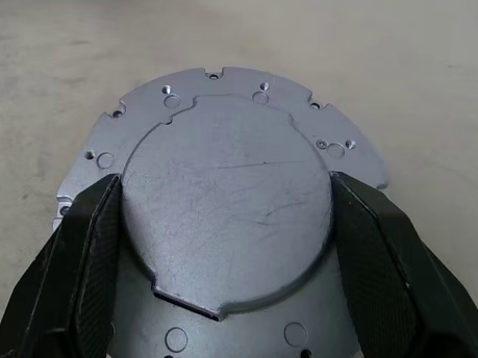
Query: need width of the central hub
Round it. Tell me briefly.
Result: About 0.05 metres across.
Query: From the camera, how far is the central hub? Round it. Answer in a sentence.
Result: That's 0.10 metres.
